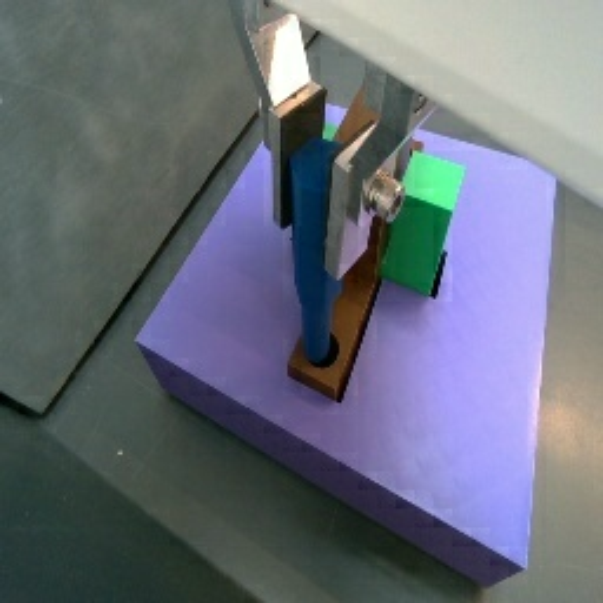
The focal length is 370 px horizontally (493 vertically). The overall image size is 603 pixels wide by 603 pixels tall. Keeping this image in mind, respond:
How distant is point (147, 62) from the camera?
1.151ft

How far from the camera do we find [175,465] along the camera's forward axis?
0.823 feet

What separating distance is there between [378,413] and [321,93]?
127 millimetres

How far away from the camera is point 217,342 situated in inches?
9.01

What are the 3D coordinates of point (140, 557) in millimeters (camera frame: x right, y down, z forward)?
(-77, 95, 182)

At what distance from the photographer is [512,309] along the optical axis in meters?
0.226

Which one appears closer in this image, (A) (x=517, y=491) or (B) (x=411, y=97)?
(B) (x=411, y=97)

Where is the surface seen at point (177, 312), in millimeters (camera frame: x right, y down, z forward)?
(-76, 4, 242)

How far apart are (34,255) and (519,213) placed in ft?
1.179

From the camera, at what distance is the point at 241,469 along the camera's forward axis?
0.807ft

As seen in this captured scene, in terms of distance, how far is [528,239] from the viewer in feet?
0.823

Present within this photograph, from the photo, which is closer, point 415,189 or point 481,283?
point 415,189

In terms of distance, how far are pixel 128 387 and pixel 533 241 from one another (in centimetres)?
30.3

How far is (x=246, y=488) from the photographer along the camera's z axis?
24.0 centimetres

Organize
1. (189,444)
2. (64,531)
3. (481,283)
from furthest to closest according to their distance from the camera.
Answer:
1. (189,444)
2. (481,283)
3. (64,531)

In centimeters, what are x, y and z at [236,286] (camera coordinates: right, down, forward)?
(-3.9, -0.9, 24.9)

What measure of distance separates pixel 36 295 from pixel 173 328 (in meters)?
0.123

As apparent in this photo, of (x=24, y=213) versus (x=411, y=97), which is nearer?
(x=411, y=97)

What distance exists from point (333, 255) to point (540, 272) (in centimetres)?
17.5

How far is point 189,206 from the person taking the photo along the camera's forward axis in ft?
1.221

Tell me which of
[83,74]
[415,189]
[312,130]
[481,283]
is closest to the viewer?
[312,130]

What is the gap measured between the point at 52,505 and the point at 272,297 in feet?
0.474

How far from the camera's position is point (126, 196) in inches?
12.78
